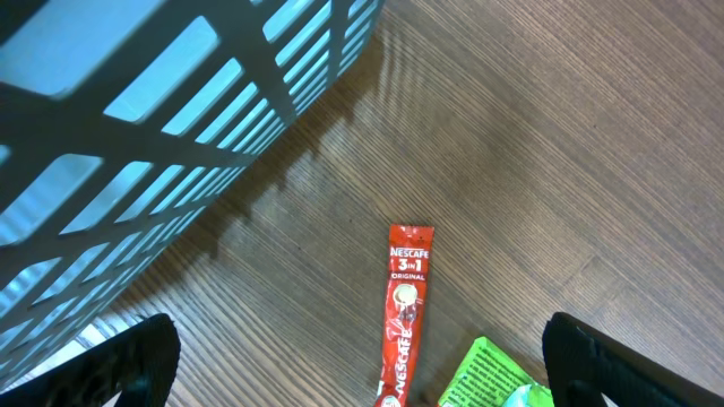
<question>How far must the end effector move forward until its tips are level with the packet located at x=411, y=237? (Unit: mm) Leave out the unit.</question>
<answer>175</answer>
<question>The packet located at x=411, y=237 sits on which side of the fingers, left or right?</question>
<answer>right</answer>
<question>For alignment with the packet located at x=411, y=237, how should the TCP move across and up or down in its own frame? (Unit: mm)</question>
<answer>right by 37, down by 77</answer>
